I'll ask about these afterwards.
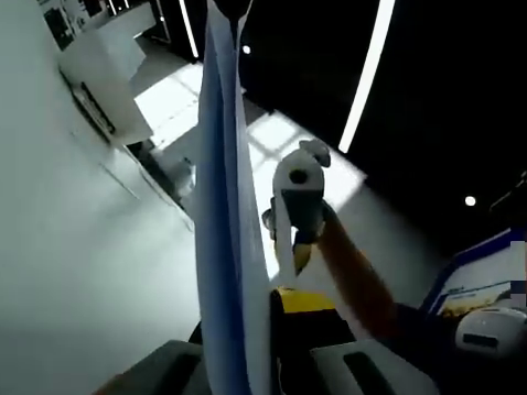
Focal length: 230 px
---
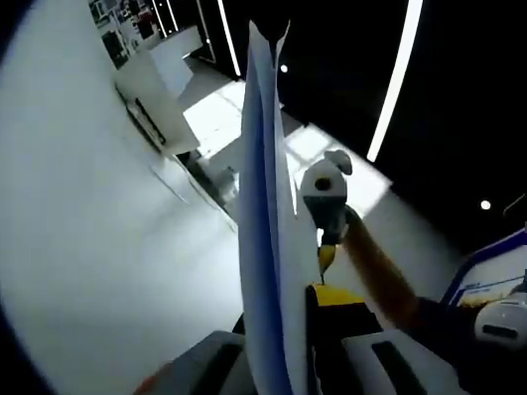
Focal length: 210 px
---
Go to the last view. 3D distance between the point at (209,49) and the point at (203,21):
1.13 m.
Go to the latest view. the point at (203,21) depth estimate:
3.55 m.
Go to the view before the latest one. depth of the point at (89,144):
0.37 m.
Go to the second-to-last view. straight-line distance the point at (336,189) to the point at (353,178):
0.30 m.
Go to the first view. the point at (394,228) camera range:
2.54 m.
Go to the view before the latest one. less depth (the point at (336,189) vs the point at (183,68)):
The point at (336,189).
